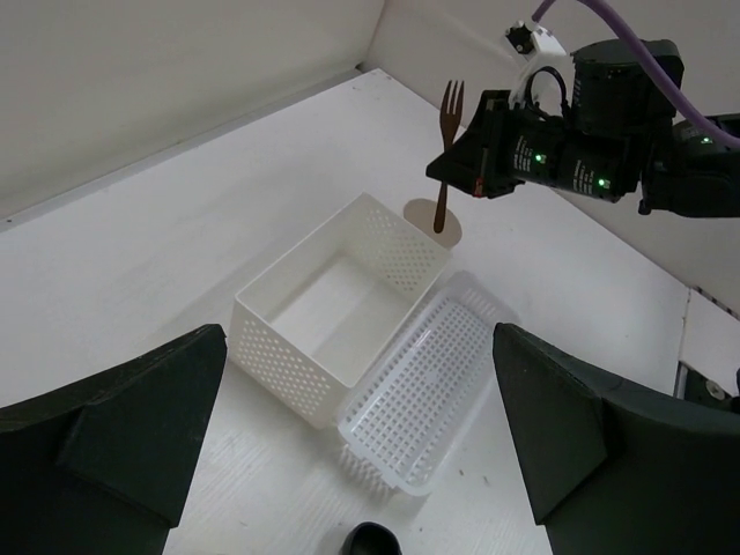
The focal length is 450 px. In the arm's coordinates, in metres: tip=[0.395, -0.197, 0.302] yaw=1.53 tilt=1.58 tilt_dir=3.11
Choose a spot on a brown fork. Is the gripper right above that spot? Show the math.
Brown fork: at (451, 112)
Spot straight below the gripper: (255, 523)
Gap right in the image ≈ 0.127 m
Gap up in the image ≈ 0.368 m
Image right, in the arm's axes = (cos(yaw), sin(yaw)) = (cos(1.53), sin(1.53)) = (0.041, 0.999)
Image up, in the arm's axes = (-sin(yaw), cos(yaw)) = (-0.999, 0.041)
Move = gap right × image right + gap up × image up = 0.127 × (0.041, 0.999) + 0.368 × (-0.999, 0.041) = (-0.362, 0.142) m
Goal = tip + move = (0.395, -0.197) + (-0.362, 0.142) = (0.033, -0.055) m
Distance to move = √((-0.362)² + 0.142²) = 0.389 m
Lined up (within 0.02 m)? 0.389 ≥ 0.02, so no
